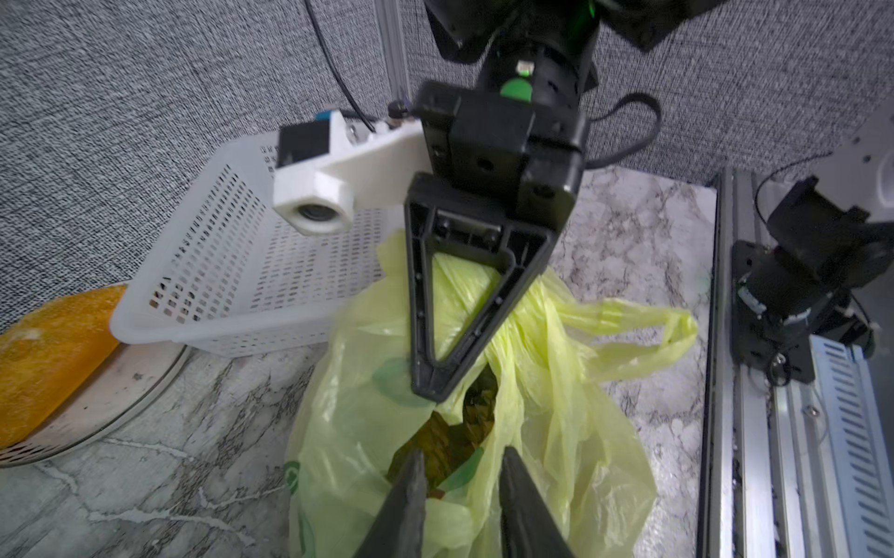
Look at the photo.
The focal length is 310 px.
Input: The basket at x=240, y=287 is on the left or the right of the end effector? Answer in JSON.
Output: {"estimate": "left"}
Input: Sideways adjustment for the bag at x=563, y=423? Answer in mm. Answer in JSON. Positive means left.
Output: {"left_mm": -46}
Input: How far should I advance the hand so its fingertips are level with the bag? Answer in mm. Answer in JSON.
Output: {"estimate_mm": 33}
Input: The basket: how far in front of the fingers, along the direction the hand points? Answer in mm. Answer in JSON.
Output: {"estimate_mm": 297}
